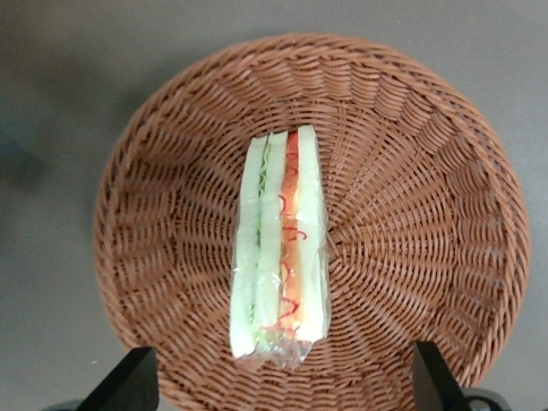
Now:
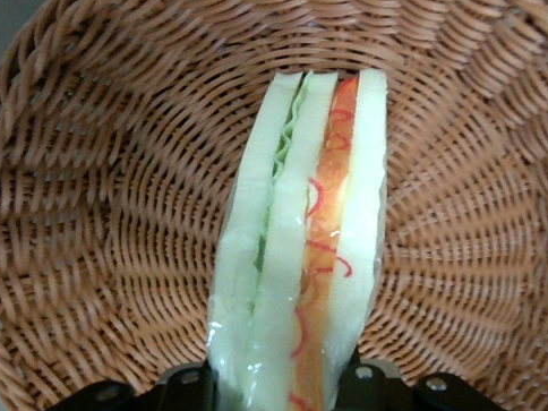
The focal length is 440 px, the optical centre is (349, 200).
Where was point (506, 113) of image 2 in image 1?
[409, 128]
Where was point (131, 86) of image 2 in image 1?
[176, 163]
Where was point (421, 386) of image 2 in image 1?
on the gripper
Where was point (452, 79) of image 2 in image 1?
[370, 114]
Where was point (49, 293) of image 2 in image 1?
[151, 300]
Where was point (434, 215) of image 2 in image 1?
[377, 202]
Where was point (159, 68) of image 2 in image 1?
[190, 148]
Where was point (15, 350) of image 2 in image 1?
[139, 336]
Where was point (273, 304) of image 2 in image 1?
[278, 262]
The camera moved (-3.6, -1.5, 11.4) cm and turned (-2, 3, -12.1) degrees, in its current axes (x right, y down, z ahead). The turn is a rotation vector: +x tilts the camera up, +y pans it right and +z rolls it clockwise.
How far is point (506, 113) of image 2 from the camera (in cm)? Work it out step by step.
Same point in image 1: (409, 128)
Lens distortion: small
Corrected for the turn = (409, 128) rotated by (2, -3, 12.1) degrees = (401, 125)
Disparity in x = 401 - 506 = -105 px
Pixels from centre = 401 - 349 = 52 px
Depth = (focal length × move right - pixels from centre × move ahead) / disparity = (440 × (-3.6) - 52 × 11.4) / (-105) = (-1584 - 592.8) / (-105) = -2176.8 / (-105) = 20.7 cm
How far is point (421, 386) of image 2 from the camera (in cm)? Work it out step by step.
Same point in image 1: it moves with the camera, so can't triangulate
Depth by eye ≈ 11.7 cm
